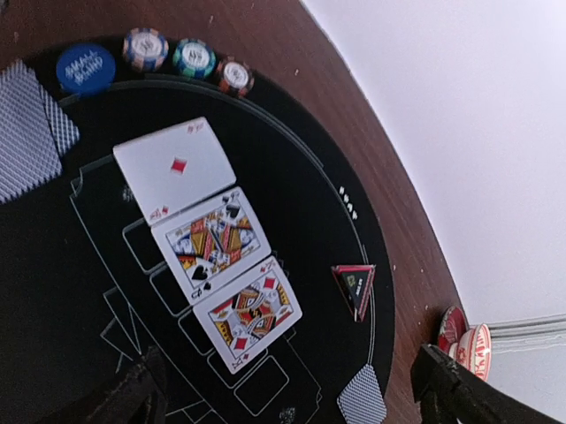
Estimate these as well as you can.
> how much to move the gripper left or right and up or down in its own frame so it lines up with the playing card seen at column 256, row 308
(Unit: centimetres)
2.6 centimetres left, 7.5 centimetres down
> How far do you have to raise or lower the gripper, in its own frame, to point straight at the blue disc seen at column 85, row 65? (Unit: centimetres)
11.7 centimetres up
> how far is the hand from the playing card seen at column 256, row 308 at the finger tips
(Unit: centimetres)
13.9 centimetres
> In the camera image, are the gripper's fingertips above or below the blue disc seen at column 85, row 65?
below
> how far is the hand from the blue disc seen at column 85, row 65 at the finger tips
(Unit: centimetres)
23.9 centimetres
